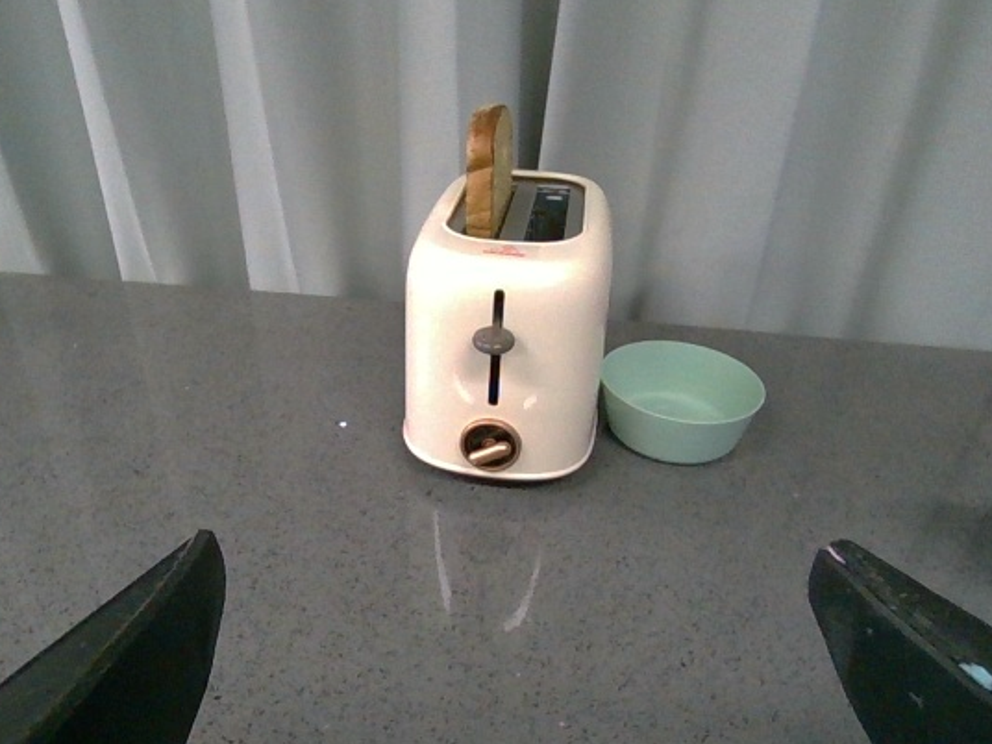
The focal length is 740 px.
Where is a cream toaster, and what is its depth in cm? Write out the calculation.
Location: (506, 311)
Edge pixels: (405, 316), (604, 332)
Apparent size = sqrt((604 - 405)^2 + (332 - 316)^2) = 200 px
Physical size ≈ 12.4 cm
Depth = focal length * physical size / apparent size = 740 * 12.4 / 200 = 45.9 cm
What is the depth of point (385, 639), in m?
0.40
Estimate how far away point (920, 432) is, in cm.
57.6
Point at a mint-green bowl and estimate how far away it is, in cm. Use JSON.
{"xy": [715, 400], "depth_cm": 58.3}
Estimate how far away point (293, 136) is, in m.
0.69
